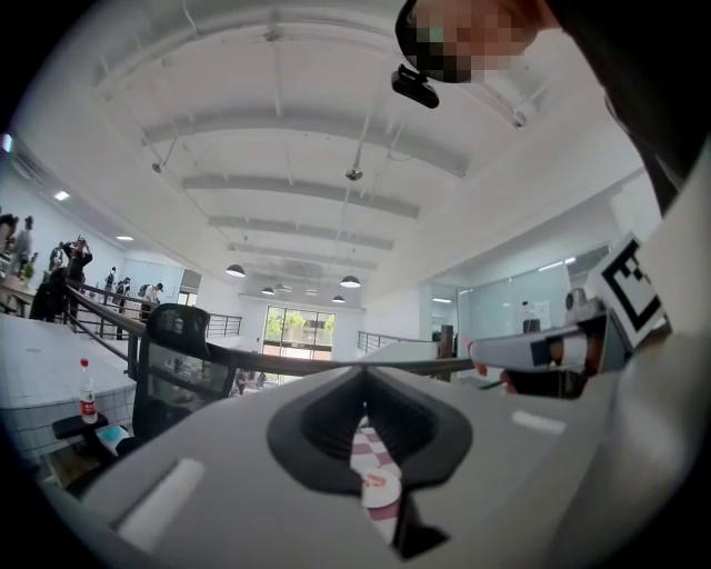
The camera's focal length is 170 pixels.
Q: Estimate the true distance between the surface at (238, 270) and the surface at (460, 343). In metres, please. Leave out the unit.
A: 5.87
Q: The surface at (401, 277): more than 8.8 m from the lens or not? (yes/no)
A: No
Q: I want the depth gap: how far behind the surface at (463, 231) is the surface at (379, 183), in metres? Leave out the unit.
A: 0.47
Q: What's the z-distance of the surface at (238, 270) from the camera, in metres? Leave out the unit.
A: 3.63
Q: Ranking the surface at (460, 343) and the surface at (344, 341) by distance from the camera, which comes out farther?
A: surface at (344, 341)
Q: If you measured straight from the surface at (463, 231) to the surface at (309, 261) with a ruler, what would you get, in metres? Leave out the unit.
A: 4.61
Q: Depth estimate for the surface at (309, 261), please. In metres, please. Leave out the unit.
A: 5.51
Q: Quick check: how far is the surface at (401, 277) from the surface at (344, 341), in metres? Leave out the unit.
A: 3.22
